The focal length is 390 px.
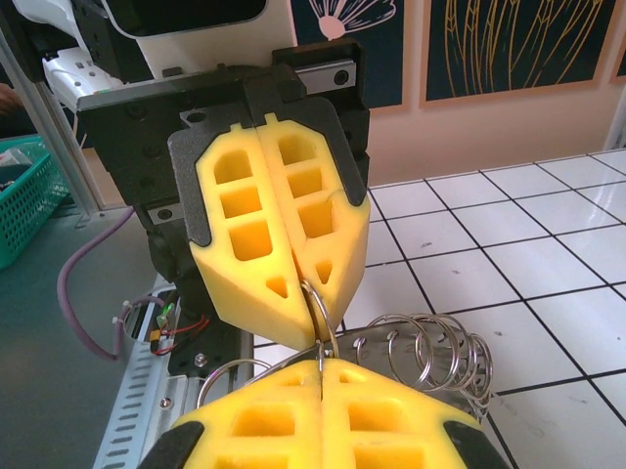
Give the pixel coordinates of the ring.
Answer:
[319,305]

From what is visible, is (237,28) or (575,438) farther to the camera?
(575,438)

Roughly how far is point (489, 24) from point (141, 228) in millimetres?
657

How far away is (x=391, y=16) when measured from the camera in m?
0.59

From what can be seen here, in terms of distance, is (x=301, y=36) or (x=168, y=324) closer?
(x=168, y=324)

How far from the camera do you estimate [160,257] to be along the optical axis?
1.192 feet

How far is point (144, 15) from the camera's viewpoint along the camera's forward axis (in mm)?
106

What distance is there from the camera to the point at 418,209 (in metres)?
0.59

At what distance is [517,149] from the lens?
0.74m

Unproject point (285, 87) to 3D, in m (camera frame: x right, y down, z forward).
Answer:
(-0.009, -0.049, 0.126)

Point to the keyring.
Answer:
[430,357]

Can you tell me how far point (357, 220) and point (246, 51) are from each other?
0.08 m

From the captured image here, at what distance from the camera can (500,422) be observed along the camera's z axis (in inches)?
12.45

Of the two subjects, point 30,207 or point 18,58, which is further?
point 30,207

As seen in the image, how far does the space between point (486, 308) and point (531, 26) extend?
50.3cm

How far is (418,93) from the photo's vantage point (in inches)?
26.15

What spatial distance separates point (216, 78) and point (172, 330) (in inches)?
14.18

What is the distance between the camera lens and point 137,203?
14.7 centimetres

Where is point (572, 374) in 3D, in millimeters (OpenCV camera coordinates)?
(234, 123, 344)
